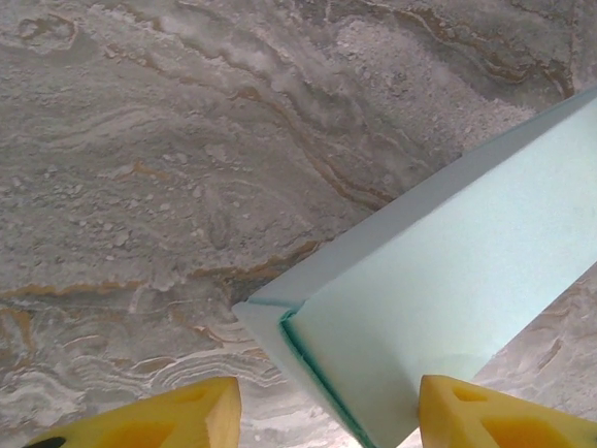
left-right and up-down from the tool axis to the paper box at column 472, row 258 ... right 0.039 m, up 0.022 m
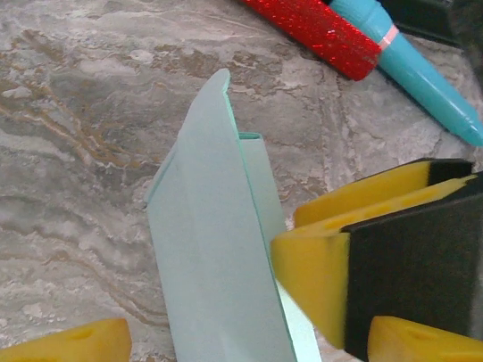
left-right and up-down from the tool axis to the teal marker pen at column 418, row 78 ... right 0.178 m, up 0.037 m
